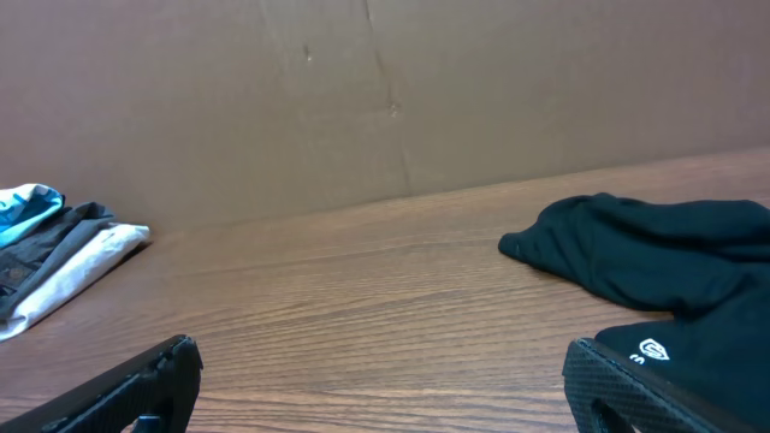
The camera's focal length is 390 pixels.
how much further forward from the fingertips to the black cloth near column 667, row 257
approximately 22.9 centimetres
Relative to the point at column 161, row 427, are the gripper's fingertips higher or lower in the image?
higher
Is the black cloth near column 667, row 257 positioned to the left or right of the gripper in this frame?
right
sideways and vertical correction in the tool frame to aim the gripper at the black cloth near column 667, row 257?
right: 25.4 centimetres; down: 10.7 centimetres
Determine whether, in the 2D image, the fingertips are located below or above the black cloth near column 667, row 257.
below
